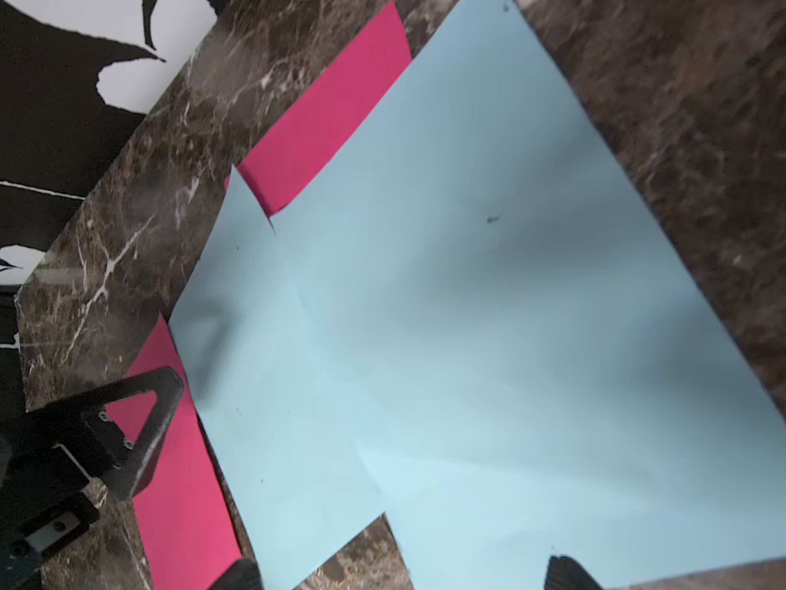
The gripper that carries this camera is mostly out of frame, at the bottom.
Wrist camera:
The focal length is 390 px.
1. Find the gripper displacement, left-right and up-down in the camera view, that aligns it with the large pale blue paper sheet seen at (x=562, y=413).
Centering the claw on the large pale blue paper sheet seen at (x=562, y=413) means moving it 0.058 metres right and 0.005 metres up.
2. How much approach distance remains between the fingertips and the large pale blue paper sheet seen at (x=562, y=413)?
Only counting the approach direction, the large pale blue paper sheet seen at (x=562, y=413) is forward of the fingertip plane by 0.056 metres.
